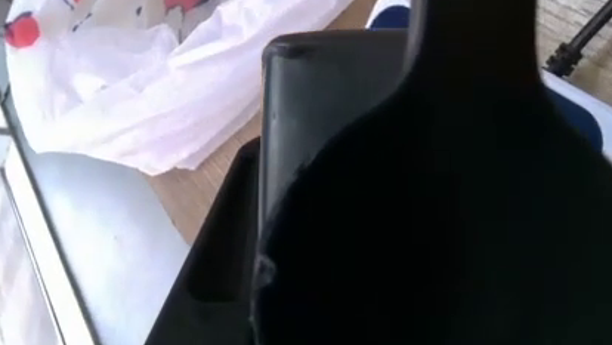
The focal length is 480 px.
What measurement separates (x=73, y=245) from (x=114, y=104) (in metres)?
2.026

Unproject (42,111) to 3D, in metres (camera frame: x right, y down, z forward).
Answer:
(-0.166, -0.038, 0.304)

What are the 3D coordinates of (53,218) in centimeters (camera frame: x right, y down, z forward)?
(-114.8, 20.8, 219.0)

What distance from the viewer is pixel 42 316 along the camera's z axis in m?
1.986

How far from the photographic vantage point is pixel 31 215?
2.298 m

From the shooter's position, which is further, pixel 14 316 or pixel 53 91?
pixel 14 316

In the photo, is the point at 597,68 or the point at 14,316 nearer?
the point at 597,68

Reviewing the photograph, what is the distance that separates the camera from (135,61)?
32.7 centimetres

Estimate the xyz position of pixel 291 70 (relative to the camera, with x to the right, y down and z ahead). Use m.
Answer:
(-0.002, -0.017, 0.080)

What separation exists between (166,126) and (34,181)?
97.12 inches

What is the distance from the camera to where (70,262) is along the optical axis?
6.701 feet

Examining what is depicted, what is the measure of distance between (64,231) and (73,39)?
2016mm

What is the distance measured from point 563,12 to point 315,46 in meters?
0.138

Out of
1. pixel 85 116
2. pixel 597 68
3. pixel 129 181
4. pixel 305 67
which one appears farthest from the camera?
pixel 129 181

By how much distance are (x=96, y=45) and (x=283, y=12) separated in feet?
0.607

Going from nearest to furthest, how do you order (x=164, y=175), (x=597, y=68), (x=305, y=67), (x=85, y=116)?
1. (x=305, y=67)
2. (x=597, y=68)
3. (x=85, y=116)
4. (x=164, y=175)

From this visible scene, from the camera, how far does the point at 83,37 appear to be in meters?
0.339

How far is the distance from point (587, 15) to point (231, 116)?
0.183 meters

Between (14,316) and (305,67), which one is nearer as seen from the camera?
(305,67)

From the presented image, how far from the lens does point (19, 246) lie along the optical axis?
220.3cm

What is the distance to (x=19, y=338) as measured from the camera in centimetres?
203.6

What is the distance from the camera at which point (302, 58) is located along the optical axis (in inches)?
3.20

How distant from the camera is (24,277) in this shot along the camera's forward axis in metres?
2.123
